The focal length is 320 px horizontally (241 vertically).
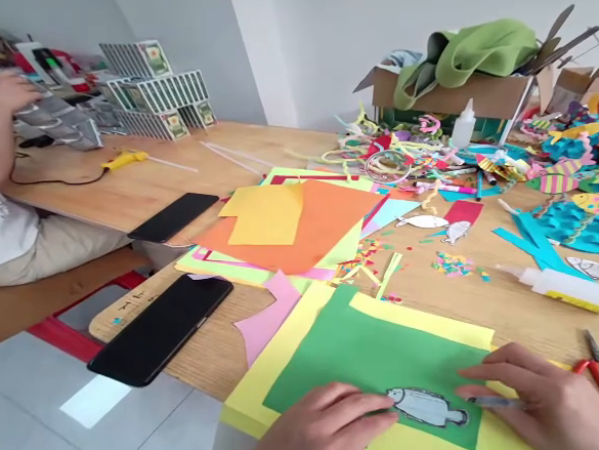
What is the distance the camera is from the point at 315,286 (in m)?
0.408

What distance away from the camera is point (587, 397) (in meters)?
0.183

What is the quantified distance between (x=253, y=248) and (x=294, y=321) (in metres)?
0.168

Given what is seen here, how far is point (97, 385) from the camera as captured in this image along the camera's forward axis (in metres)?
4.712

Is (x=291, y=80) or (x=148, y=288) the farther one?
(x=291, y=80)

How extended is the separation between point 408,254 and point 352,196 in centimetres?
18.7

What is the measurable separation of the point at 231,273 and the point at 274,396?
0.698 ft

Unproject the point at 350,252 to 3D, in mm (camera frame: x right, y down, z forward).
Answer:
(74, 52, 450)

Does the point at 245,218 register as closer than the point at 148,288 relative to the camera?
No

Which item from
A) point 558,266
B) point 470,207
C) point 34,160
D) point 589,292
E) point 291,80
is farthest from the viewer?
point 291,80

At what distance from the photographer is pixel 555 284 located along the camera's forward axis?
0.331 metres

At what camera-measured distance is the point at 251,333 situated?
36.6 cm

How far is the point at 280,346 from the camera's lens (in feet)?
1.132

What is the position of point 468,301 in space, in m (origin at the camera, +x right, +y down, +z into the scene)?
(0.203, 0.121, 0.354)

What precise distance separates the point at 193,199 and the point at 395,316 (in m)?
0.474

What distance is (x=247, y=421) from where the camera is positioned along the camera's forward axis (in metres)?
0.287

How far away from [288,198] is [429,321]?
355 mm

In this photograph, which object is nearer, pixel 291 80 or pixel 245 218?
pixel 245 218

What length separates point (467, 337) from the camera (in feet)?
1.025

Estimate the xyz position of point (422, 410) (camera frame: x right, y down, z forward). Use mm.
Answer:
(112, 224, 262)

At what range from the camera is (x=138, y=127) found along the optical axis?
98.8 centimetres

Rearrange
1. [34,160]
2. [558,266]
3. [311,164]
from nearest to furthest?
[558,266] → [311,164] → [34,160]

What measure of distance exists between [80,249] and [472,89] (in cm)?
98.9
